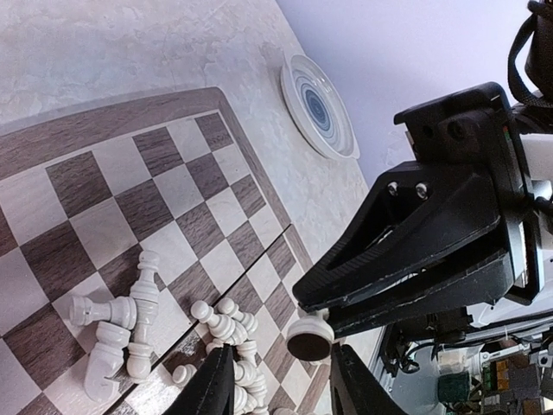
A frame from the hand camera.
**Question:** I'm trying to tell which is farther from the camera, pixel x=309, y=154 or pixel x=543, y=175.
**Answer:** Of pixel x=309, y=154 and pixel x=543, y=175, the more remote from the camera is pixel x=309, y=154.

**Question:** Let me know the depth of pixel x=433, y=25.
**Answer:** The range from the camera to pixel x=433, y=25 is 18.7 inches.

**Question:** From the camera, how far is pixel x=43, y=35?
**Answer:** From the lens, pixel x=43, y=35 is about 5.9 inches away.

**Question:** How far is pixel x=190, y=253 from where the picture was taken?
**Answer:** In camera coordinates, pixel x=190, y=253 has a depth of 7.3 inches.

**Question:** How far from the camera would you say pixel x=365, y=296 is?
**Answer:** The depth of pixel x=365, y=296 is 3.8 inches.

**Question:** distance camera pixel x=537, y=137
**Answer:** From where the picture was taken, pixel x=537, y=137 is about 3.3 inches away.

